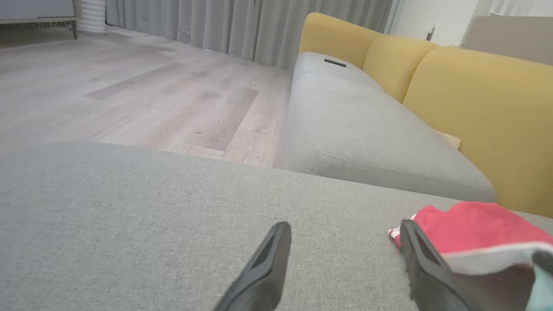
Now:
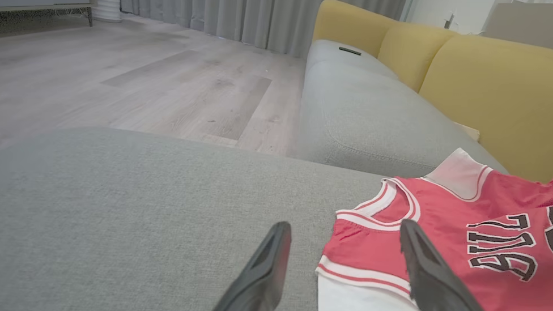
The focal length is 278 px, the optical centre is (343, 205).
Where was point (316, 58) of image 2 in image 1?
[302, 70]
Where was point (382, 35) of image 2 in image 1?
[367, 48]
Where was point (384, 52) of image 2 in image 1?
[368, 64]
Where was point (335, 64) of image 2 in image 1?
[320, 76]
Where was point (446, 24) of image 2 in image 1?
[428, 36]
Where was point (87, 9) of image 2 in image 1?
[72, 22]
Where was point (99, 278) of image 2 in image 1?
[83, 286]
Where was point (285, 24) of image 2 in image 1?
[272, 36]
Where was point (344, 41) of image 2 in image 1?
[330, 53]
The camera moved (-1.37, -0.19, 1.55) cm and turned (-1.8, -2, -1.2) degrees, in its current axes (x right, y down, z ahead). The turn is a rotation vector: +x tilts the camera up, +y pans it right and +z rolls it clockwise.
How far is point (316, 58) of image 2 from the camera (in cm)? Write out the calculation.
Match in image 1: (302, 70)
Lens distortion: small
With the camera's turn undone = (302, 70) rotated by (1.8, 2, 1.2) degrees = (314, 59)
Shift in x = 314 - 316 = -2 px, too small to triangulate
Depth ≈ 157.2 cm
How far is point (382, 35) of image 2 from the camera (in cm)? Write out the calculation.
Match in image 1: (367, 48)
Lens distortion: small
With the camera's turn undone = (367, 48) rotated by (1.8, 2, 1.2) degrees = (381, 36)
Shift in x = 381 - 382 = -1 px, too small to triangulate
Depth ≈ 246.5 cm
